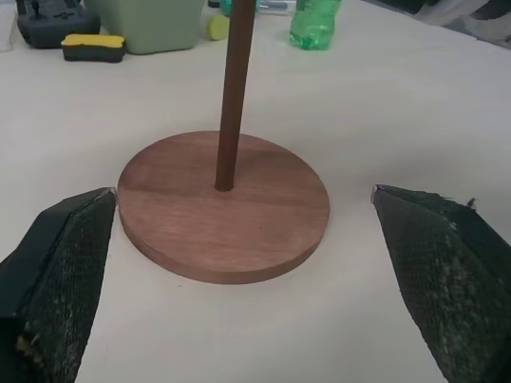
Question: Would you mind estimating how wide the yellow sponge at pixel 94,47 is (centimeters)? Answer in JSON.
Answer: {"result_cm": 3.2}

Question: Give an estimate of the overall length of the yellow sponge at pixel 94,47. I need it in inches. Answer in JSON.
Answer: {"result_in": 2.8}

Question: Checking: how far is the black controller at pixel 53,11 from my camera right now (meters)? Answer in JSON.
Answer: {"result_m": 0.476}

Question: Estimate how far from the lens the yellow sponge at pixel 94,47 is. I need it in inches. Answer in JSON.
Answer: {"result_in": 17.1}

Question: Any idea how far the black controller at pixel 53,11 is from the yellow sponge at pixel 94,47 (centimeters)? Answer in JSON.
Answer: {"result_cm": 9.9}

